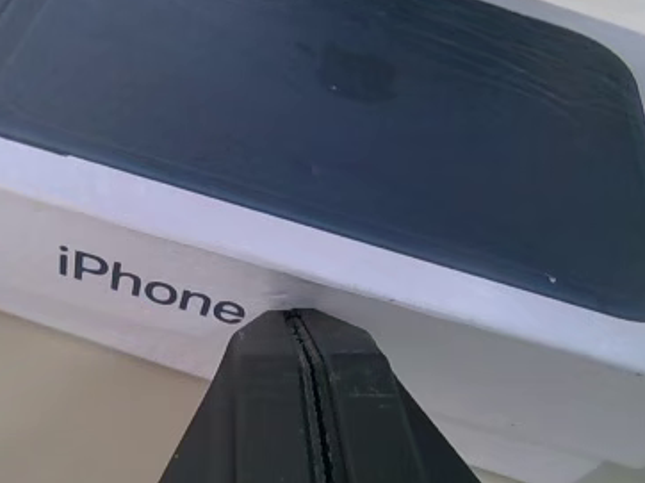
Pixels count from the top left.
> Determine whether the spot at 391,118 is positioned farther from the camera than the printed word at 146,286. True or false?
True
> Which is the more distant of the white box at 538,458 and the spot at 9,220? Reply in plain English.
Between the white box at 538,458 and the spot at 9,220, the greater distance from the camera belongs to the white box at 538,458.
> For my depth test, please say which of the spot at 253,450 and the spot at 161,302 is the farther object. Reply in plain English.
Of the spot at 253,450 and the spot at 161,302, the more distant from the viewpoint is the spot at 161,302.
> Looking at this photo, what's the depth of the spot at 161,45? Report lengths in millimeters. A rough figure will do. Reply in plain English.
The camera sees the spot at 161,45 at a depth of 114 mm.
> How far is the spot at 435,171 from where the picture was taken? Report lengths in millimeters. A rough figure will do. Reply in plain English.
The depth of the spot at 435,171 is 114 mm.
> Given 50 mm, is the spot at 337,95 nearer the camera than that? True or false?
False
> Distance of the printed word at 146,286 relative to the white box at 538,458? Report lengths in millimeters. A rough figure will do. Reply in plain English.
The vector from the white box at 538,458 to the printed word at 146,286 has a length of 74 mm.
